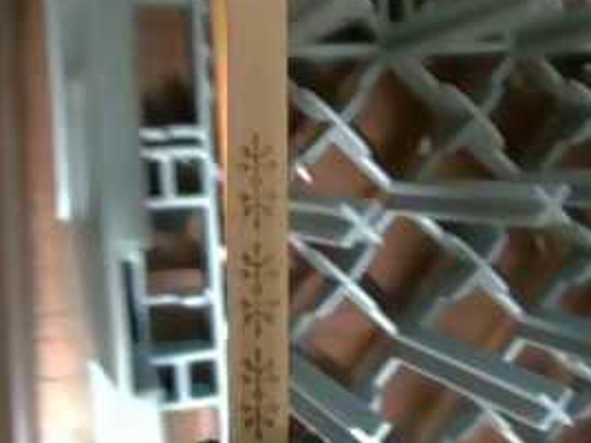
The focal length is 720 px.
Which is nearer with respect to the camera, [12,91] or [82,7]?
[82,7]

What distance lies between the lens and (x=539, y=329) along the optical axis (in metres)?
0.269

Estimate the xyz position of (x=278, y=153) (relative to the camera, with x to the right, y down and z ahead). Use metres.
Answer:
(-0.002, -0.008, 0.085)

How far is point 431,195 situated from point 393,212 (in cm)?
2.2

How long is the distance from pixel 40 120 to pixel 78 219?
5.2 centimetres

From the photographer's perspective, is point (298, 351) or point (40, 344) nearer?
point (40, 344)

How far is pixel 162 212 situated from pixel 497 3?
11.7cm

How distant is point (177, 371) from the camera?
23.2 cm

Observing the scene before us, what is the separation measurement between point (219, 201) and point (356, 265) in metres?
0.053

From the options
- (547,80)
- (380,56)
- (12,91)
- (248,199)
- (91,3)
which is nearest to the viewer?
(248,199)

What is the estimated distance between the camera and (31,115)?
0.728 ft

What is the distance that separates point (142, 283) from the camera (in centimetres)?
14.5

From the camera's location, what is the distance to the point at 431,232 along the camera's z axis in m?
0.262

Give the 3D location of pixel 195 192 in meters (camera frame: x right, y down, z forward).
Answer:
(-0.033, -0.009, 0.232)

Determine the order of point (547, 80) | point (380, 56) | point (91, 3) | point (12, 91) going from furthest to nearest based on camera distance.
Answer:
point (547, 80) > point (380, 56) > point (12, 91) > point (91, 3)

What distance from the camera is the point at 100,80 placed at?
0.452 ft

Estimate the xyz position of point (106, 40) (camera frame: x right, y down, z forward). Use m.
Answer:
(-0.037, -0.035, 0.138)

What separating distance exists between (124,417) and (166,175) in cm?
10.1

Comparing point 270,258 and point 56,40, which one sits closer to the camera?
point 270,258

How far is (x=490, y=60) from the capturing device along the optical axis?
0.269m

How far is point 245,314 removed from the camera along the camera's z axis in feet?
0.276

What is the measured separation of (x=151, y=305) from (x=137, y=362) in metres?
0.094

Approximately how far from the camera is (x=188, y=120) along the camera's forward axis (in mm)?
237
